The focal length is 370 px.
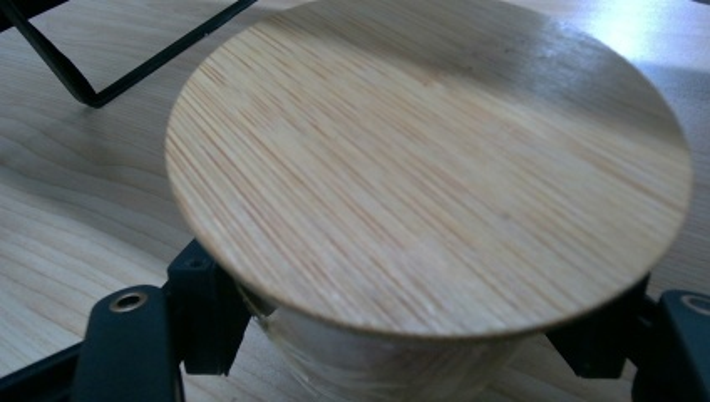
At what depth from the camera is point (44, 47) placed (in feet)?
0.609

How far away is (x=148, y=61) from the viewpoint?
243mm

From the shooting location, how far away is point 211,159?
6.1 cm

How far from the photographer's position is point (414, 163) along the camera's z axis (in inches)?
2.33

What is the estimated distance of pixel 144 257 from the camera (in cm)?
14.0

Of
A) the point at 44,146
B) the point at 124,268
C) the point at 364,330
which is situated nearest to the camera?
the point at 364,330

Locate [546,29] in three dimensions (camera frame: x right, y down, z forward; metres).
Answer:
(0.042, -0.037, 0.078)

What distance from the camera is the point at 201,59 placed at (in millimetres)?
240

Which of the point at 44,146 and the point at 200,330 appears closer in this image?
the point at 200,330

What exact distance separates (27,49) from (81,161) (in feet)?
0.597

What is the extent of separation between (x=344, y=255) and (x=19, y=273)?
0.160 meters

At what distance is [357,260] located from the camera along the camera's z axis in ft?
0.164

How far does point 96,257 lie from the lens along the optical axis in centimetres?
14.3

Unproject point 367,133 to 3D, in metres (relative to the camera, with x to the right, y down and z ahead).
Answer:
(0.002, -0.012, 0.063)

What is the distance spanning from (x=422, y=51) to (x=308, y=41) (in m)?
0.025

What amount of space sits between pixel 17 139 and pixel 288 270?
0.786ft

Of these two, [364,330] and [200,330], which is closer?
[364,330]

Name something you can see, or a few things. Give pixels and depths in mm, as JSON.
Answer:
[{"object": "round bamboo lid", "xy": [427, 159], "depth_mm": 59}]
